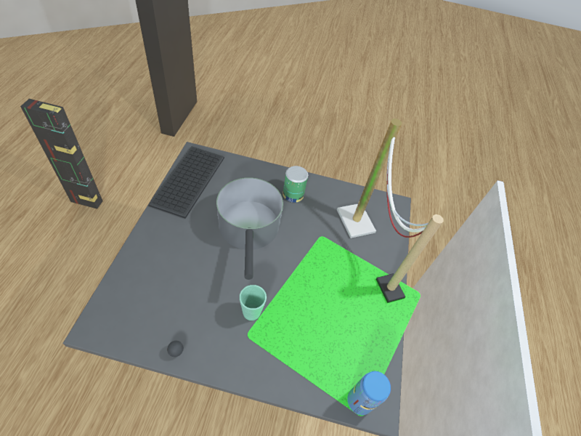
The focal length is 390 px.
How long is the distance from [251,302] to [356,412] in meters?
0.384

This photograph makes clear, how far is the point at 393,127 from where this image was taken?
38.45 inches

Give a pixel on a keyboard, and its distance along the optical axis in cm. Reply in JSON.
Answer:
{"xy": [187, 182], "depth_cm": 131.2}

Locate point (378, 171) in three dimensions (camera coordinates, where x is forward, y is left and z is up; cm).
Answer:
(109.9, -24.8, 13.3)

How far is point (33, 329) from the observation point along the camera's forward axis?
175.1 cm

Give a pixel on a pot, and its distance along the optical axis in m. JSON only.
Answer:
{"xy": [247, 212], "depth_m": 1.281}

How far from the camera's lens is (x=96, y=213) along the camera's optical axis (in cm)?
216.7

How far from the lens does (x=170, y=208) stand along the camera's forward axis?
4.069 feet

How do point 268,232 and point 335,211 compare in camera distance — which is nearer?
point 268,232

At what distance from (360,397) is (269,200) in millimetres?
656

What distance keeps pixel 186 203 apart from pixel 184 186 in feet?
0.241

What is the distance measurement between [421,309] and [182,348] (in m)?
1.105

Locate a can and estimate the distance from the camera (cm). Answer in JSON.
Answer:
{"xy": [295, 184], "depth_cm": 125.6}

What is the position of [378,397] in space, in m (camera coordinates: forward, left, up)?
(0.832, -0.188, -0.386)

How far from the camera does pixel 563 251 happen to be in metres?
2.384

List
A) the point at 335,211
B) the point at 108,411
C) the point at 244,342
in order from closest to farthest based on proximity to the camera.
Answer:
the point at 244,342 → the point at 335,211 → the point at 108,411

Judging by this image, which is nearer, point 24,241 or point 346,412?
point 346,412

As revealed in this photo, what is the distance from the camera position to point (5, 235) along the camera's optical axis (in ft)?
6.623

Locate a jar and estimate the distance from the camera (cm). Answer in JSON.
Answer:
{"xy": [369, 392], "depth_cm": 83.7}

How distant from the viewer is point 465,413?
1098 mm

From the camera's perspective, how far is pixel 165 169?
242.1cm
